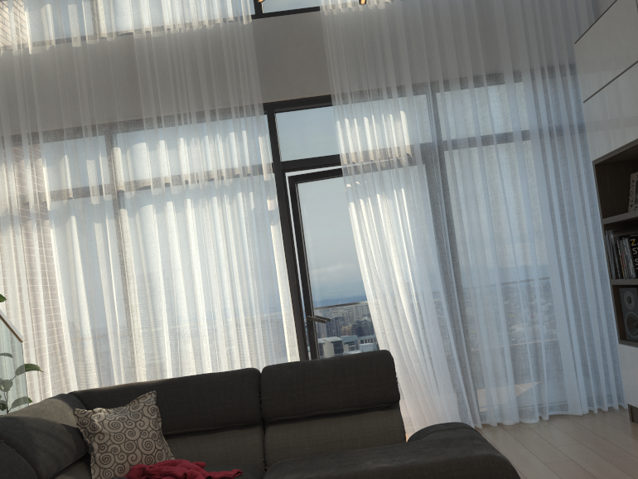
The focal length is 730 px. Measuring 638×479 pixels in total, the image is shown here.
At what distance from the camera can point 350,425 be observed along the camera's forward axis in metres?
3.33

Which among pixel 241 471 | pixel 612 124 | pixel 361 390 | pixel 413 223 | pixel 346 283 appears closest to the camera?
pixel 241 471

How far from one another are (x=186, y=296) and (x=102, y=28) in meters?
2.03

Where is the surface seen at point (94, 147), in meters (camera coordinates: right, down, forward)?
(-1.59, -0.65, 5.30)

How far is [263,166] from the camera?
16.9 feet

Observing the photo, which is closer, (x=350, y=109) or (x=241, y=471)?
(x=241, y=471)

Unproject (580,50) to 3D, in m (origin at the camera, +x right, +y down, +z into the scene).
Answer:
(1.68, -1.21, 4.68)

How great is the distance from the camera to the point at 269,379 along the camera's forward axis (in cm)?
348

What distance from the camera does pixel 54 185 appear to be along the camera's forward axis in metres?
5.14

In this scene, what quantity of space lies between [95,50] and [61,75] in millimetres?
290

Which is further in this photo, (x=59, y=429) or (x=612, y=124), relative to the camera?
(x=612, y=124)

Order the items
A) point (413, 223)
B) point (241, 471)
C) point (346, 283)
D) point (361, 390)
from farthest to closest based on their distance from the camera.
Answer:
point (346, 283) > point (413, 223) > point (361, 390) > point (241, 471)

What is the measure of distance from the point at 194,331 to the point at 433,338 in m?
1.64

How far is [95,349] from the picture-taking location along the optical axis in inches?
200

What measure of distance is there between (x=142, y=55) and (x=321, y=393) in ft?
9.71

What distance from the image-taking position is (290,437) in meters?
3.32

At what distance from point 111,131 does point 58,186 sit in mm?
540

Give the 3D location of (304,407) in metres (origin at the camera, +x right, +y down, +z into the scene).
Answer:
(-0.07, 0.77, 3.37)

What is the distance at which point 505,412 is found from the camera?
495 centimetres

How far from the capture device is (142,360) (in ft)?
16.6

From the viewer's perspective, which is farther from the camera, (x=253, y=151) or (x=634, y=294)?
(x=253, y=151)

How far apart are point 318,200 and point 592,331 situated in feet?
7.17

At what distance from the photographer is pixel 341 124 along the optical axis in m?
5.10
